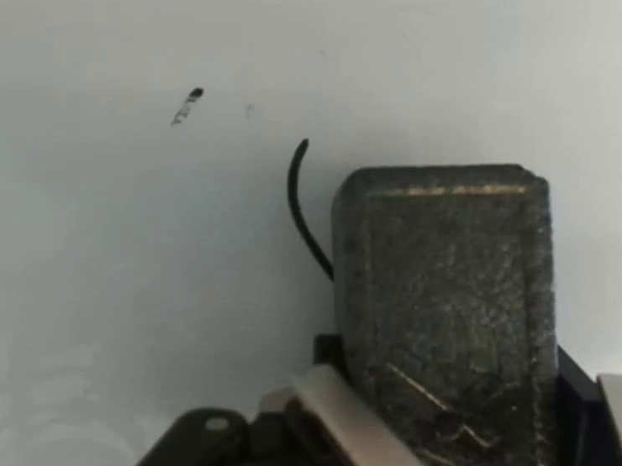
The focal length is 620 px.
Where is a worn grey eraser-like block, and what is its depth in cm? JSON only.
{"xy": [443, 247], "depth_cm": 13.7}
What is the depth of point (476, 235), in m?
0.137
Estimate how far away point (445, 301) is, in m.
0.137
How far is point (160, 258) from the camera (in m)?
0.173
